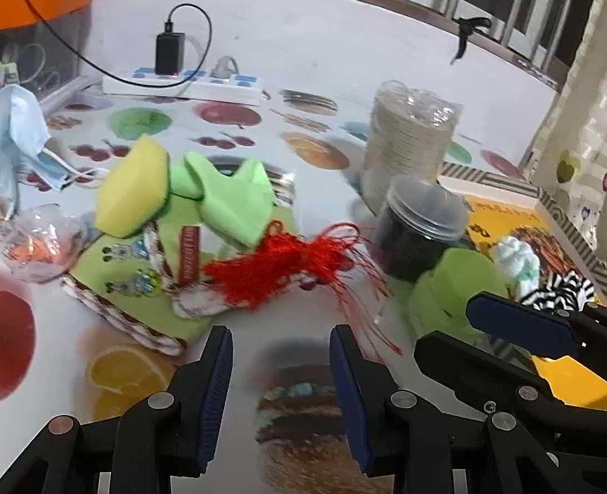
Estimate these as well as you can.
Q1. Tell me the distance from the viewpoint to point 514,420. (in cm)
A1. Approx. 6.6 centimetres

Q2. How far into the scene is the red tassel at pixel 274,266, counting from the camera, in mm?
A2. Approx. 212 millimetres

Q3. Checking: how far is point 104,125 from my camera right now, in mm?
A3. Approx. 341 millimetres

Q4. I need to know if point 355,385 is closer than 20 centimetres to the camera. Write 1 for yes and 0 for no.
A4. 1

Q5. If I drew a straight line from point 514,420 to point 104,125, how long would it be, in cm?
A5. Approx. 44.5 centimetres

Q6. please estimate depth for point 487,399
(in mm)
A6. Approx. 93 millimetres

